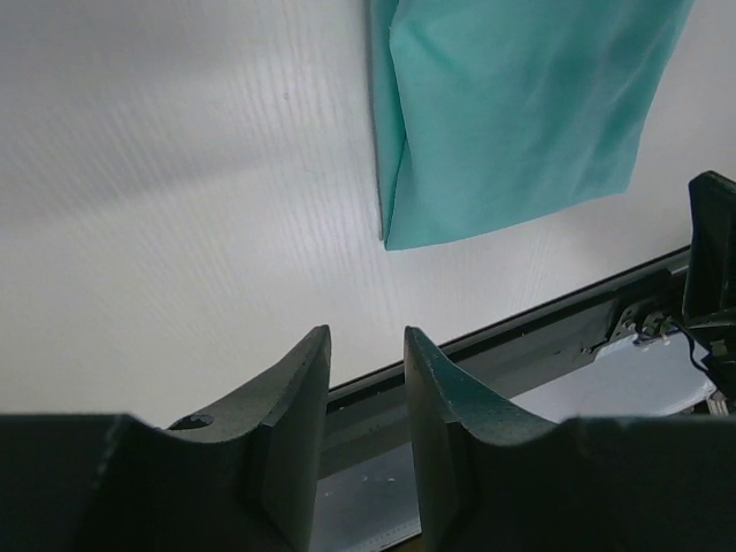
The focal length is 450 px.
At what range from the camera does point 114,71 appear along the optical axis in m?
0.17

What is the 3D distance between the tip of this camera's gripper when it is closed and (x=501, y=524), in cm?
10.3

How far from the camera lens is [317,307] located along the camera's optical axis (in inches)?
12.05

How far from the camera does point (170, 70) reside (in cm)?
17.6

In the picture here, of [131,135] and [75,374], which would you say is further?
[75,374]

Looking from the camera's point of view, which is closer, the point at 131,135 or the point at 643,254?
the point at 131,135

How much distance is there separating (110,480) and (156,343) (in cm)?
26.9

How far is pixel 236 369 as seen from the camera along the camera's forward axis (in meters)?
0.32

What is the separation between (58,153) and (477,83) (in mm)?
181

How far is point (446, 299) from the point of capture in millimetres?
356

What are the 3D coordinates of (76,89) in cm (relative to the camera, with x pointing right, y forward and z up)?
(-11.2, 16.9, 7.4)

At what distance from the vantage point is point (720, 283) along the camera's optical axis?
0.710ft

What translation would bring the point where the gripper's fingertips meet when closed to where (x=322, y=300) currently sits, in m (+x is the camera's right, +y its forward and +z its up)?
(-0.031, 0.153, 0.006)

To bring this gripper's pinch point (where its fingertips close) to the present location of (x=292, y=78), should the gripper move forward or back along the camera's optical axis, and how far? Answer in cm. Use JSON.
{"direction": "forward", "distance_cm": 4.6}

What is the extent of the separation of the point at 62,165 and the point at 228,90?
7.5 cm

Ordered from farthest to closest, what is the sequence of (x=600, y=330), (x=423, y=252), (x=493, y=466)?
(x=600, y=330) → (x=423, y=252) → (x=493, y=466)

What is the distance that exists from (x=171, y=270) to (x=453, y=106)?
167mm

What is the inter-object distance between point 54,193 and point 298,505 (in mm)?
183

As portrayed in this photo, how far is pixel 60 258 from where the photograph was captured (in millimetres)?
213

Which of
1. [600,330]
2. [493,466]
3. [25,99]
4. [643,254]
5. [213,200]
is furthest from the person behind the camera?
[600,330]

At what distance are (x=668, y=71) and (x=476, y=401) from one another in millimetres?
292

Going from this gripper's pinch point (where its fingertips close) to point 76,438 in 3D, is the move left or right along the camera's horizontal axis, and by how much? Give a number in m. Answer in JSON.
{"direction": "left", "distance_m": 0.020}

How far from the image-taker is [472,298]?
36.8 centimetres

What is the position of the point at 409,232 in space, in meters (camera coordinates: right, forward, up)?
(0.023, 0.263, 0.029)

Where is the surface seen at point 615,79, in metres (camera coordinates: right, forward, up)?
(0.127, 0.232, 0.106)

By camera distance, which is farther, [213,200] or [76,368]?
[76,368]

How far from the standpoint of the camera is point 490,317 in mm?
400
